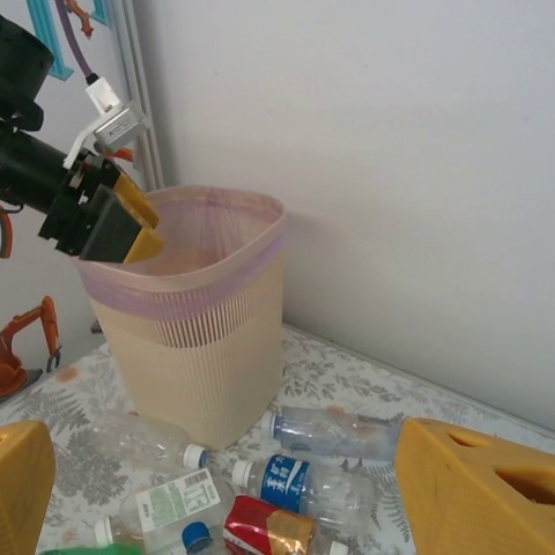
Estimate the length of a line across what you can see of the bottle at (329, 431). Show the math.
True size ~ 6.2 cm
Endpoints: (327, 454), (332, 410)
Size in pixels = sqrt((332 - 327)**2 + (454 - 410)**2) = 44 px
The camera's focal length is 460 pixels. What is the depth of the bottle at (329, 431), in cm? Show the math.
Depth = focal length * true size / size in pixels = 460 * 6.2 / 44 = 64.8 cm
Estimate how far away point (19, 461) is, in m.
0.080
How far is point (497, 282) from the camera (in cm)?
61.2
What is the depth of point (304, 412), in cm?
64.0
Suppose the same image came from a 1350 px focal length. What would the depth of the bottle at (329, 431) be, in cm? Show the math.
Depth = focal length * true size / size in pixels = 1350 * 6.2 / 44 = 190.2 cm
